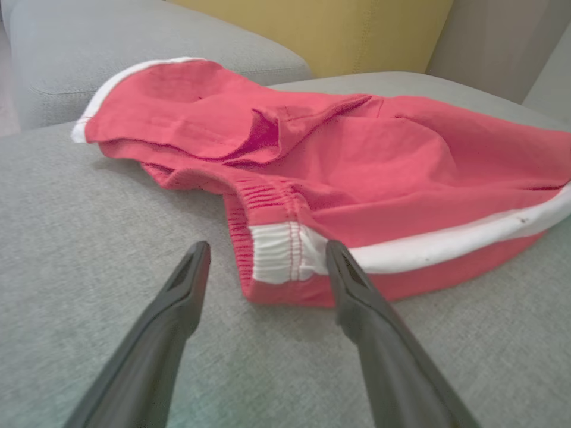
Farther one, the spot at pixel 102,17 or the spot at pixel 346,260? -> spot at pixel 102,17
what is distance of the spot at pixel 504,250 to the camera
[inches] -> 6.5
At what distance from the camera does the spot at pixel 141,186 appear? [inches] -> 6.7
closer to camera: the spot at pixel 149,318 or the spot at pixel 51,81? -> spot at pixel 149,318
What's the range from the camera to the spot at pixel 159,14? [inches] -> 30.1
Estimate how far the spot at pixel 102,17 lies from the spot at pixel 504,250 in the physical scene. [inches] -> 34.0
